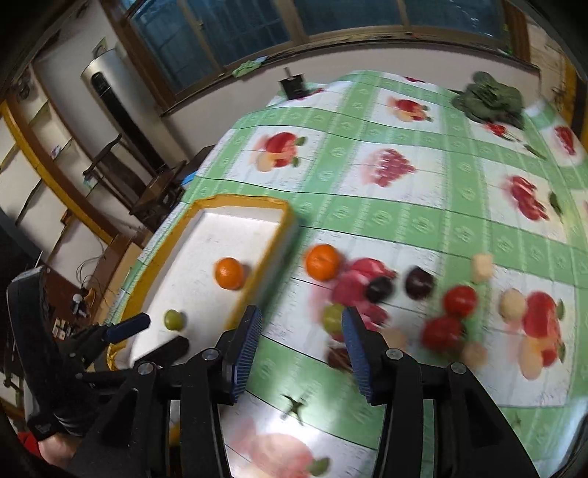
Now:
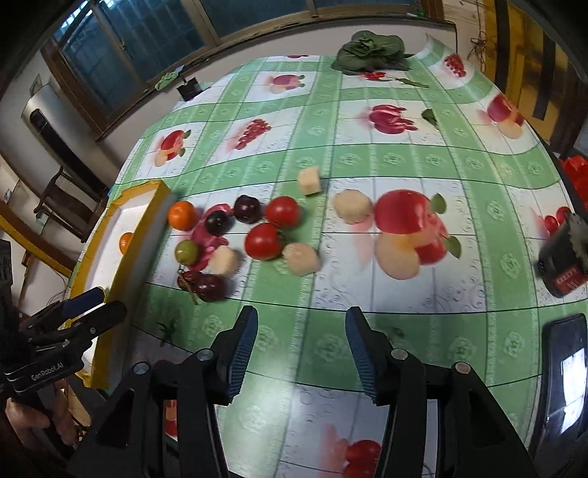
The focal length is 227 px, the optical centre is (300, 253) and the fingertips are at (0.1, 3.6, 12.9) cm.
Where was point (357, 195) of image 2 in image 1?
[519, 296]
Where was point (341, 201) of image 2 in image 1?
[509, 301]
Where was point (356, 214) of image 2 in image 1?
[518, 317]
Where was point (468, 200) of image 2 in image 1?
[576, 308]
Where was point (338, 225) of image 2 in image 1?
[498, 322]
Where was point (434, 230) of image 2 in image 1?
[554, 336]
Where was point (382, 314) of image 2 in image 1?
[512, 408]
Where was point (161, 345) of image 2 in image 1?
[282, 417]
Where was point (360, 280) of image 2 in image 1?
[505, 378]
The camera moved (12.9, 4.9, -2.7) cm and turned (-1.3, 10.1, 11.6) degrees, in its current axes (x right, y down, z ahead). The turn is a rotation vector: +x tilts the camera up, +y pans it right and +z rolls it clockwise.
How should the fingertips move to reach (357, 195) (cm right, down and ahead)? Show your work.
In image 1: (519, 296)
Lens distortion: too large to triangulate
Depth by eye ≈ 18.9 cm
Right of the camera ≈ 5.0 cm
Down from the camera ≈ -5.0 cm
From the fingertips = (right, down, depth) - fingertips = (5.0, -5.0, 18.9) - (0.1, 3.6, 12.9) = (4.9, -8.6, 6.0) cm
Between the fingers? no
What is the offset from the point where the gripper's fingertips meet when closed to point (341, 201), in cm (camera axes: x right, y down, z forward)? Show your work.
In image 1: (509, 301)
Lens distortion: too large to triangulate
Depth by eye ≈ 19.0 cm
Right of the camera ≈ 3.6 cm
Down from the camera ≈ -4.5 cm
From the fingertips = (right, down, depth) - fingertips = (3.6, -4.5, 19.0) - (0.1, 3.6, 12.9) = (3.5, -8.1, 6.1) cm
Between the fingers? no
